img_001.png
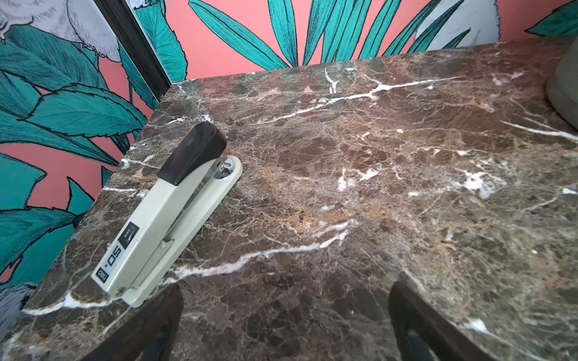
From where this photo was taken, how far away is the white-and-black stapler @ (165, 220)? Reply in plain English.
The distance from the camera to the white-and-black stapler @ (165, 220) is 0.171 m.
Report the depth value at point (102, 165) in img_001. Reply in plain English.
From where the picture was taken, point (102, 165) in img_001 is about 0.308 m away.
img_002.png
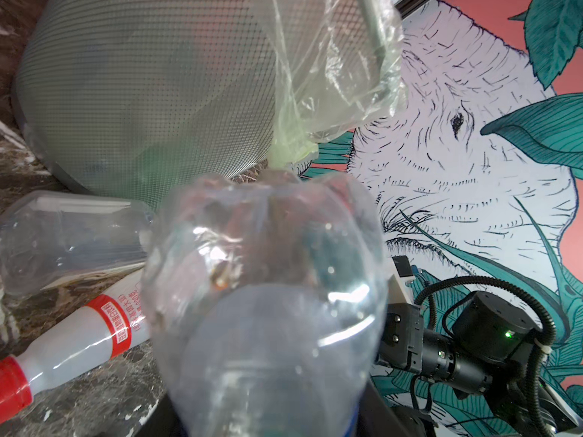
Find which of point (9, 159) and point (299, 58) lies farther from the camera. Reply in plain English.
Between point (9, 159) and point (299, 58), the one lying at greater depth is point (9, 159).
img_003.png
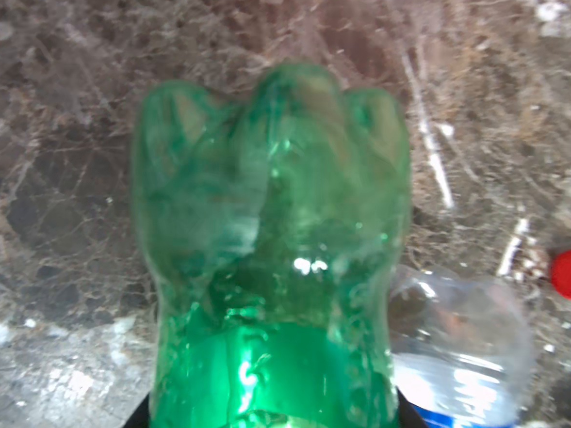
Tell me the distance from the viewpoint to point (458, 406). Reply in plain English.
The z-distance from the camera to point (458, 406) is 0.124 m.
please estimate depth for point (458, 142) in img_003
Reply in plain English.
The estimated depth of point (458, 142) in img_003 from the camera is 0.194 m.
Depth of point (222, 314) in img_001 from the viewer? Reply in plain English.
From the lens, point (222, 314) in img_001 is about 0.159 m away.
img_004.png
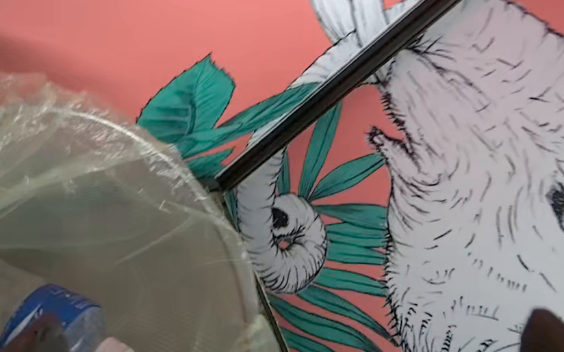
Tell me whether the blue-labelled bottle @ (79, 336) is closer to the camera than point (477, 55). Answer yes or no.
Yes.
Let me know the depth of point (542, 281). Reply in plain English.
The photo places point (542, 281) at a depth of 0.656 m.
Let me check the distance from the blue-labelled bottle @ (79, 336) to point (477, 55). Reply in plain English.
Taking depth into account, the blue-labelled bottle @ (79, 336) and point (477, 55) are 0.601 m apart.
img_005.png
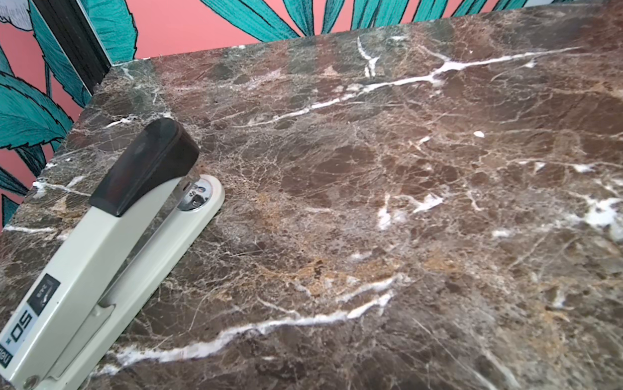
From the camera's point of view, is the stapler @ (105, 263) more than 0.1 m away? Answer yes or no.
Yes.
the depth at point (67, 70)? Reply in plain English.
Looking through the camera, point (67, 70) is about 0.395 m away.
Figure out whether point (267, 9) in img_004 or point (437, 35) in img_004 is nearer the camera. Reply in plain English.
Weighing point (437, 35) in img_004 against point (267, 9) in img_004 for camera distance, the nearer is point (267, 9) in img_004.
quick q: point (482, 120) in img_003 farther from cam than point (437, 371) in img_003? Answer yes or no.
Yes.
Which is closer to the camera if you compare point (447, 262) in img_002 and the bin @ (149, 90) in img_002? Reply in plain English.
Of point (447, 262) in img_002 and the bin @ (149, 90) in img_002, nearest the camera position is the bin @ (149, 90) in img_002.
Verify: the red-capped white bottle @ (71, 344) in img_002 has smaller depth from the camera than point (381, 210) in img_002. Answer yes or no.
Yes.
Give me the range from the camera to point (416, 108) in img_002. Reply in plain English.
Along the camera's viewing axis, point (416, 108) in img_002 is 0.693 m out.
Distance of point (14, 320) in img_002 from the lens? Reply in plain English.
Point (14, 320) in img_002 is at a depth of 0.162 m.
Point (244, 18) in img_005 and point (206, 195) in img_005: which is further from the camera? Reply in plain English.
Checking point (244, 18) in img_005 against point (206, 195) in img_005, the farther from the camera turns out to be point (244, 18) in img_005.
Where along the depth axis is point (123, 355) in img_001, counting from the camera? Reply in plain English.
The photo places point (123, 355) in img_001 at a depth of 0.062 m.
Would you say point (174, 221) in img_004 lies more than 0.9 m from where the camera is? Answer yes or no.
No.
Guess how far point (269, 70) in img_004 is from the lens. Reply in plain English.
The distance from the camera to point (269, 70) in img_004 is 0.662 m.
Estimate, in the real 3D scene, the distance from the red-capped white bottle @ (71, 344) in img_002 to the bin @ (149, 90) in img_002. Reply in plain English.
distance from the red-capped white bottle @ (71, 344) in img_002 to the bin @ (149, 90) in img_002 is roughly 0.171 m
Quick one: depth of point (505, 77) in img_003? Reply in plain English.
The z-distance from the camera to point (505, 77) in img_003 is 0.205 m.
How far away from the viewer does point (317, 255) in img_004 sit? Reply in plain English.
Point (317, 255) in img_004 lies at roughly 0.857 m from the camera.
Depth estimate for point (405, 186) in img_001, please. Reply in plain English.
The range from the camera to point (405, 186) in img_001 is 0.201 m.
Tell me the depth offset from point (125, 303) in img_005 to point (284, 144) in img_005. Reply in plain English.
Measured from the camera, point (284, 144) in img_005 sits behind point (125, 303) in img_005 by 0.087 m.
